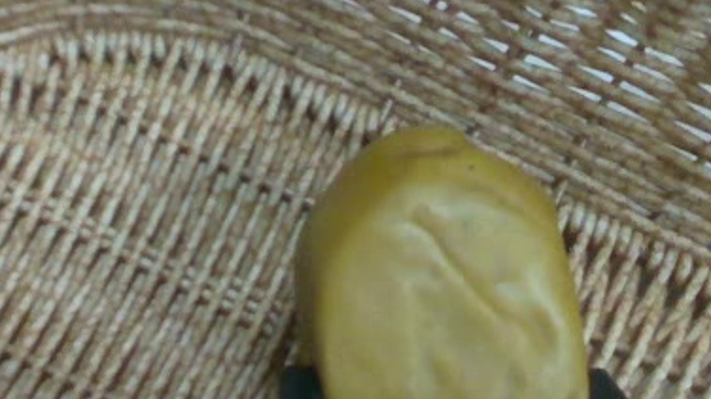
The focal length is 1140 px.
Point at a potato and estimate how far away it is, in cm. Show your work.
Position in the image: (450, 337)
Opposite edges: (317, 377), (587, 356)
Apparent size = sqrt((587 - 317)^2 + (377 - 356)^2) = 271 px
Physical size ≈ 4.0 cm
Depth = focal length * physical size / apparent size = 1140 * 4.0 / 271 = 16.8 cm
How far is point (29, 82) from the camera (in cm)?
26.5
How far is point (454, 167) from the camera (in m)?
0.187
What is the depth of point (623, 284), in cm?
25.1
